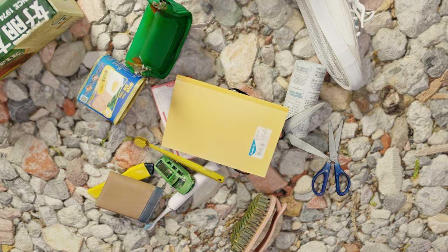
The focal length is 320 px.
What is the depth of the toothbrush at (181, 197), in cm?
66.7
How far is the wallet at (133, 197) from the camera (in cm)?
64.8
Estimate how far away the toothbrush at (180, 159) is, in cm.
61.8
